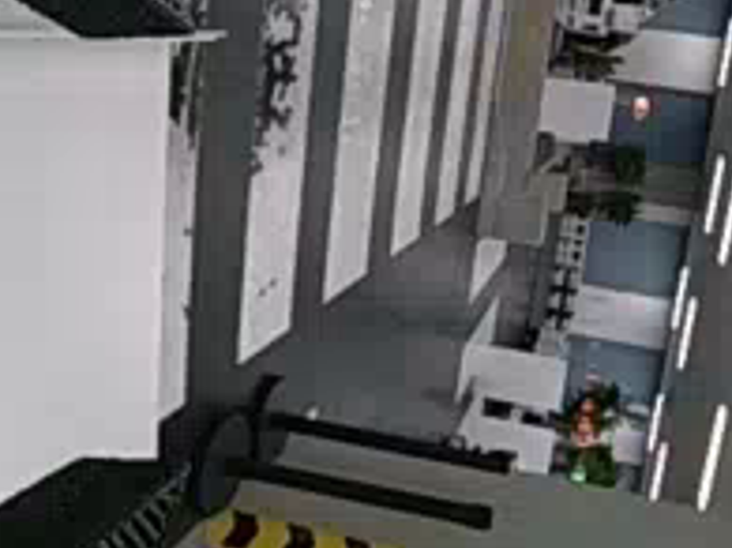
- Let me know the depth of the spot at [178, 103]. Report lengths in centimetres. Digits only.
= 207.8
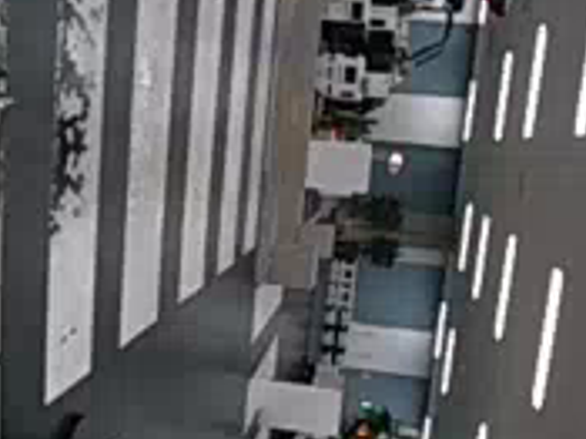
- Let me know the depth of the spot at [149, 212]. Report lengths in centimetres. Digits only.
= 350.6
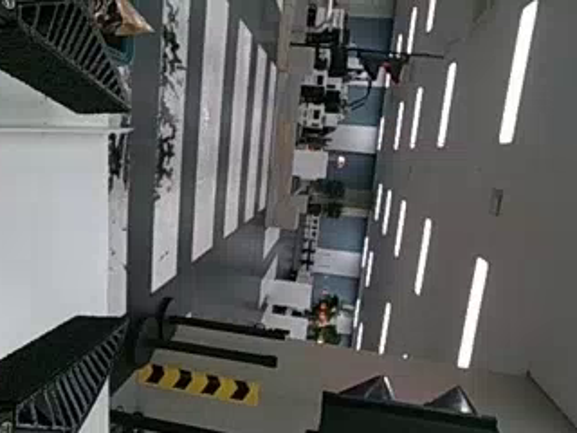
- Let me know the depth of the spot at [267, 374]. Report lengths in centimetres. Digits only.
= 263.9
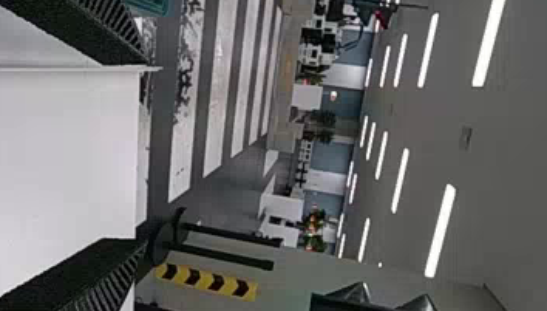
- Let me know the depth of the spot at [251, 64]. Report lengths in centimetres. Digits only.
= 447.0
